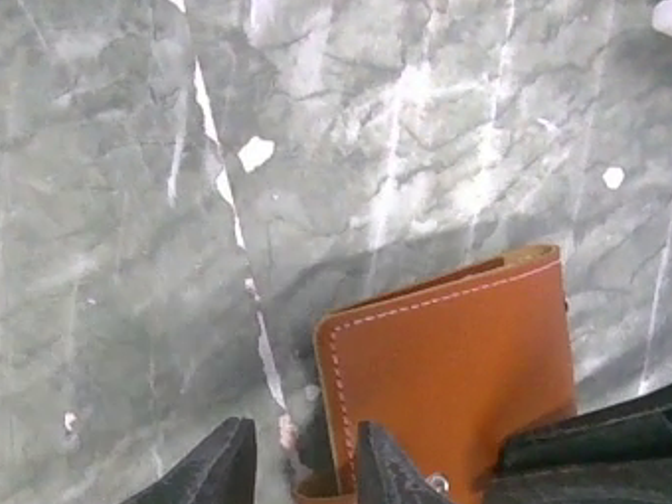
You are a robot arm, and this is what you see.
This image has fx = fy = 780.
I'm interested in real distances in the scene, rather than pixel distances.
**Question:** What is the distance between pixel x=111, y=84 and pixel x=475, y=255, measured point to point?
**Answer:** 103 millimetres.

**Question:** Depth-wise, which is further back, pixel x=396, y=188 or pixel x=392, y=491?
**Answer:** Pixel x=396, y=188.

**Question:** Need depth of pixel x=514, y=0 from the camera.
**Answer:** 210 millimetres.

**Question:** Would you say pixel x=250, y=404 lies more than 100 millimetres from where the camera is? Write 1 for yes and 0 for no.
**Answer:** 1

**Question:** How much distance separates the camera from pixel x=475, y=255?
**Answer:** 212 millimetres.

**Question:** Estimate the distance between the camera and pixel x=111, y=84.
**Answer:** 166 millimetres.

